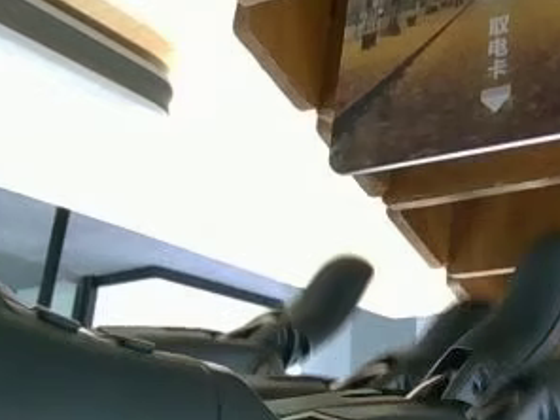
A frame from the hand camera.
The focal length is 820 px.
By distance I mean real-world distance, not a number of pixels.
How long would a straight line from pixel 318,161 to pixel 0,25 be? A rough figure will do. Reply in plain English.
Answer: They're about 17 centimeters apart.
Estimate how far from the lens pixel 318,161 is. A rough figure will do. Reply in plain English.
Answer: I'd say 43 centimeters.
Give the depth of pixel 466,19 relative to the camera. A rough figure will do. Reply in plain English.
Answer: 12 centimeters or so.
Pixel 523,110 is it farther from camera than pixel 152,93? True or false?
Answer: False
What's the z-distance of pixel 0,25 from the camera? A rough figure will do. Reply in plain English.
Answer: Close to 31 centimeters.
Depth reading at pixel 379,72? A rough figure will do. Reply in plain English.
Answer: It's 12 centimeters away.
